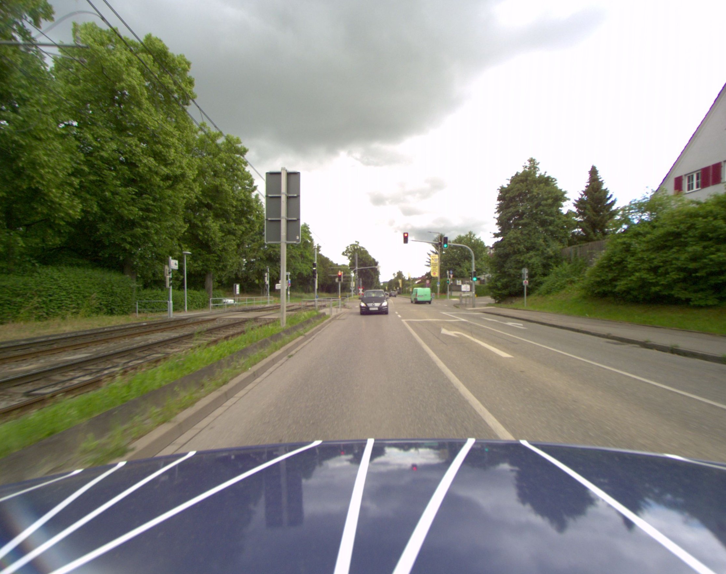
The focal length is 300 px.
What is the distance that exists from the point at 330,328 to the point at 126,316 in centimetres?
1176

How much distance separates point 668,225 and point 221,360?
50.9ft

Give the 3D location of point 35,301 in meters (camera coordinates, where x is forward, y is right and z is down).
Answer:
(11.89, -12.65, 0.57)

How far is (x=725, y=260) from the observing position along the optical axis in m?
8.76

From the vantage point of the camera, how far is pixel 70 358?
26.0ft

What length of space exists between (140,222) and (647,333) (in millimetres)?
22313

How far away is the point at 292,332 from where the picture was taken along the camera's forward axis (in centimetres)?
975

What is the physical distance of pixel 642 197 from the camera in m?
12.9

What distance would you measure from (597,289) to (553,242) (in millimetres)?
11090

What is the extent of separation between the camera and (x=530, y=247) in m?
23.5

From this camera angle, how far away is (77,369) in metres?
6.29

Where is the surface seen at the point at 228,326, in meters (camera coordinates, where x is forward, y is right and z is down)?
(14.68, -6.53, 1.93)

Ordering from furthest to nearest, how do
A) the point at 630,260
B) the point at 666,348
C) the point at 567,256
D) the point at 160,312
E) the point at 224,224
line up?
the point at 224,224, the point at 567,256, the point at 160,312, the point at 630,260, the point at 666,348

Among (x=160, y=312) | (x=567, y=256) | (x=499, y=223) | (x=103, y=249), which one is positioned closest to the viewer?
(x=103, y=249)

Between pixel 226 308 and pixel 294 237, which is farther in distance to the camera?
pixel 226 308

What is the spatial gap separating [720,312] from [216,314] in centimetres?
2408

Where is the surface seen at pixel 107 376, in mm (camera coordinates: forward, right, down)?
(6292, -5275, 1842)

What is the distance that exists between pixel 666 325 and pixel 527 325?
184 inches

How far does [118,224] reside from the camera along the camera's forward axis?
15.0 metres

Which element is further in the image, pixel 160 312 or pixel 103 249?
pixel 160 312

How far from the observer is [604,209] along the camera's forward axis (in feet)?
89.8

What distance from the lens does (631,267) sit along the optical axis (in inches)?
493

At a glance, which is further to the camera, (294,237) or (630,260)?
(630,260)
